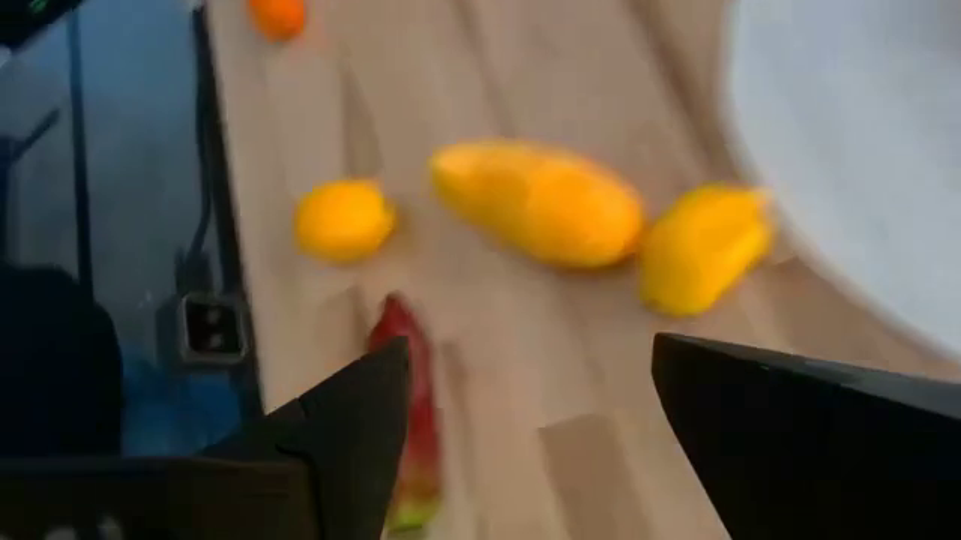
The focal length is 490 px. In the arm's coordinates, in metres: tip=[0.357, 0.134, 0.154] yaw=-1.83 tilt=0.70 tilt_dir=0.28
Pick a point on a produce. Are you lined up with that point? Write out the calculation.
Produce: at (709, 239)
Spot straight below the gripper: (631, 372)
Offset right in the image ≈ 0.042 m
Offset up in the image ≈ 0.057 m
Image right, in the arm's axes = (cos(yaw), sin(yaw)) = (cos(-1.83), sin(-1.83)) = (-0.256, -0.967)
Image up, in the arm's axes = (-sin(yaw), cos(yaw)) = (0.967, -0.256)
Move = offset right × image right + offset up × image up = 0.042 × (-0.256, -0.967) + 0.057 × (0.967, -0.256) = (0.044, -0.055) m
Goal = tip + move = (0.357, 0.134) + (0.044, -0.055) = (0.401, 0.079) m
Distance to move = √(0.044² + (-0.055)²) = 0.070 m
Lined up (within 0.02 m)? 0.070 ≥ 0.02, so no
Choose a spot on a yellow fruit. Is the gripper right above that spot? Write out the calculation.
Yellow fruit: at (346, 218)
Spot straight below the gripper: (631, 372)
Offset right in the image ≈ -0.154 m
Offset up in the image ≈ 0.090 m
Image right, in the arm's axes = (cos(yaw), sin(yaw)) = (cos(-1.83), sin(-1.83)) = (-0.256, -0.967)
Image up, in the arm's axes = (-sin(yaw), cos(yaw)) = (0.967, -0.256)
Move = offset right × image right + offset up × image up = -0.154 × (-0.256, -0.967) + 0.090 × (0.967, -0.256) = (0.126, 0.126) m
Goal = tip + move = (0.357, 0.134) + (0.126, 0.126) = (0.483, 0.260) m
Distance to move = √(0.126² + 0.126²) = 0.178 m
Lined up (within 0.02 m)? 0.178 ≥ 0.02, so no
